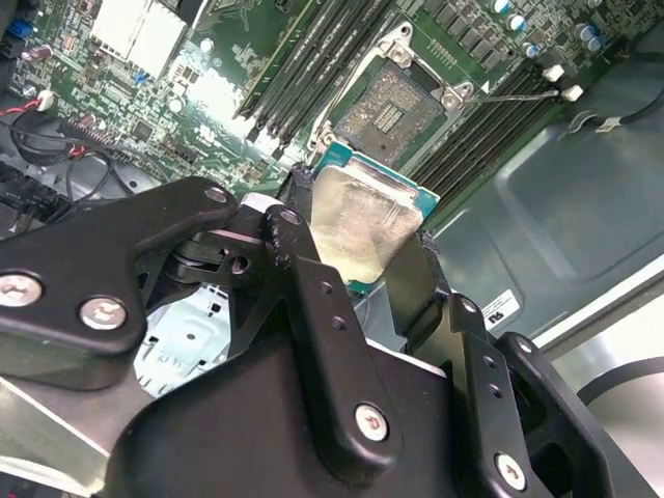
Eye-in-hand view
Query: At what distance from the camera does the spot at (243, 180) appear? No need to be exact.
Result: roughly 0.31 m
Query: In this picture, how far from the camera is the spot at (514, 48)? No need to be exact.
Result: roughly 0.26 m
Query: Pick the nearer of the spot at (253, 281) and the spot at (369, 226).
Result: the spot at (253, 281)
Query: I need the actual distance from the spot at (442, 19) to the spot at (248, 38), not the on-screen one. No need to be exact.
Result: roughly 0.12 m
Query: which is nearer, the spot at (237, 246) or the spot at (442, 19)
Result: the spot at (237, 246)
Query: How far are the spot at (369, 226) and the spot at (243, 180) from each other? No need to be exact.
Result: roughly 0.19 m
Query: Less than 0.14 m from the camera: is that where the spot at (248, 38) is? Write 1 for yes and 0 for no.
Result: 0
